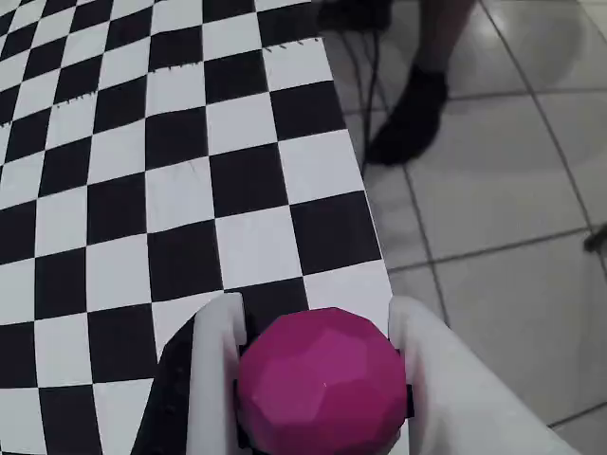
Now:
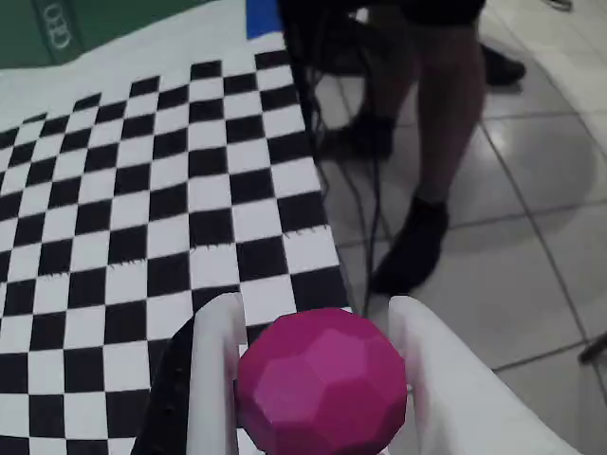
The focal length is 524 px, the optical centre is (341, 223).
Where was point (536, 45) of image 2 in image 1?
out of view
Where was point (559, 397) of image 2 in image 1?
[563, 284]
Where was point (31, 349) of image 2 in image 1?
out of view
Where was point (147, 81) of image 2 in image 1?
out of view
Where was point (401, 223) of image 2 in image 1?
[400, 90]
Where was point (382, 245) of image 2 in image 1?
[380, 114]
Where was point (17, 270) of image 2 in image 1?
out of view
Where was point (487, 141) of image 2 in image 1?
[486, 17]
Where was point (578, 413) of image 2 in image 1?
[582, 304]
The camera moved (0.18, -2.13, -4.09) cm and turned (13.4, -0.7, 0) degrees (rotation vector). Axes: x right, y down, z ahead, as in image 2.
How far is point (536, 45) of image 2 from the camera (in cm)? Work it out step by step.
Same point in image 1: out of view, so can't triangulate
Estimated depth ≈ 162.1 cm
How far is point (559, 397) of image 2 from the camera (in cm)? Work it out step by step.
Same point in image 1: (563, 284)
Lens distortion: too large to triangulate
Estimated depth ≈ 84.9 cm
